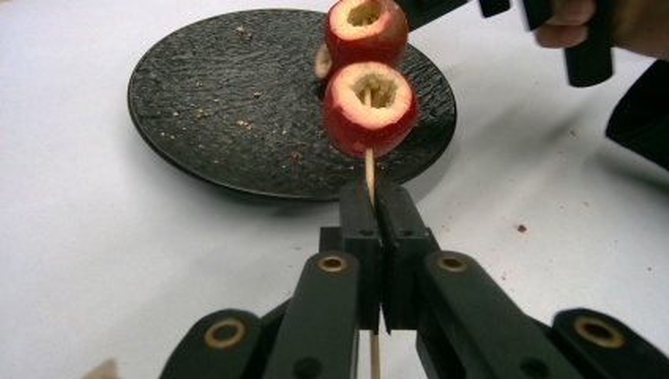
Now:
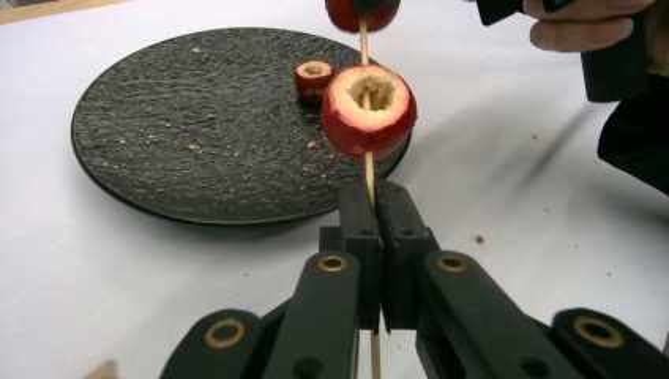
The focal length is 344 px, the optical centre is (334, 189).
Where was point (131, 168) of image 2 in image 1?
[186, 139]
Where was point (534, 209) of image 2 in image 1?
[573, 202]
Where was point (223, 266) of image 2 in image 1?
[274, 238]
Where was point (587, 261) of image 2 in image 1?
[628, 255]
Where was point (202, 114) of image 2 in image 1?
[248, 92]
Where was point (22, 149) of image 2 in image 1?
[76, 117]
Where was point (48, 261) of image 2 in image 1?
[107, 224]
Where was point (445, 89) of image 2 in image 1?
[482, 81]
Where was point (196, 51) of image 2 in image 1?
[240, 30]
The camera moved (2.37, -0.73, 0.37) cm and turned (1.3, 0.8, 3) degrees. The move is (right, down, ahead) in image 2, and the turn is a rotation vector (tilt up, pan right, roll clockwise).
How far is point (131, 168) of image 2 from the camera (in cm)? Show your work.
Match in image 1: (186, 139)
Lens distortion: small
With the camera's turn undone = (186, 139) rotated by (-1.3, -0.8, -3) degrees = (178, 155)
Parallax in x = 178 − 131 = 47 px
Pixels from centre = 178 − 334 = -156 px
Depth = (focal length × move right − pixels from centre × move ahead) / parallax = (344 × 2.37 − (-156) × 0.37) / 47 = (815.28 − (-57.72)) / 47 = 873 / 47 = 18.6 cm
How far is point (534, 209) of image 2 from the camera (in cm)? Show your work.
Match in image 1: (573, 202)
Lens distortion: small
With the camera's turn undone = (573, 202) rotated by (-1.3, -0.8, -3) degrees = (567, 197)
Parallax in x = 567 − 534 = 33 px
Pixels from centre = 567 − 334 = 233 px
Depth = (focal length × move right − pixels from centre × move ahead) / parallax = (344 × 2.37 − 233 × 0.37) / 33 = (815.28 − 86.21) / 33 = 729.07 / 33 = 22.1 cm
